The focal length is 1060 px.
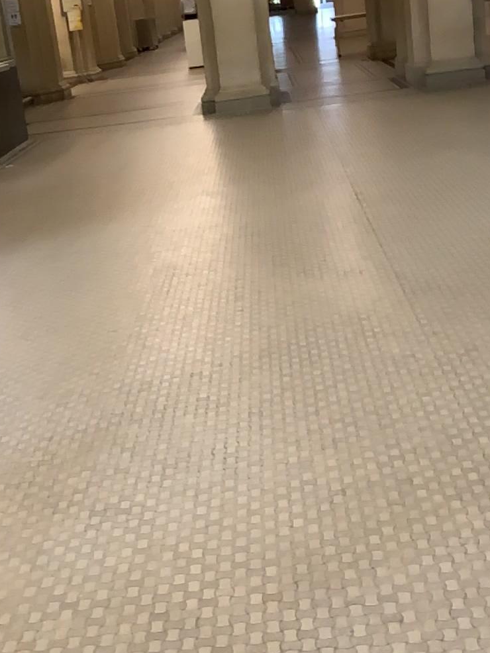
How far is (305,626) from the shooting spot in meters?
2.52

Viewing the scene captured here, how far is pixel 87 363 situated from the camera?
445cm

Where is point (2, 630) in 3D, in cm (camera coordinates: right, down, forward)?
(-59, 74, 262)

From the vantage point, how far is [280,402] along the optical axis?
383 centimetres

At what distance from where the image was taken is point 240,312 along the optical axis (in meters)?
4.84

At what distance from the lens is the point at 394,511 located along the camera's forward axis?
298 cm

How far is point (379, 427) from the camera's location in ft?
11.6

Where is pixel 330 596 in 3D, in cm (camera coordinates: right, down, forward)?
(20, 65, 263)

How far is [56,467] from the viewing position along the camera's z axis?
11.5 feet

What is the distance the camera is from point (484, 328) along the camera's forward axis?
4323 mm

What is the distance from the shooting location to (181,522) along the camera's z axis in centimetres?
306
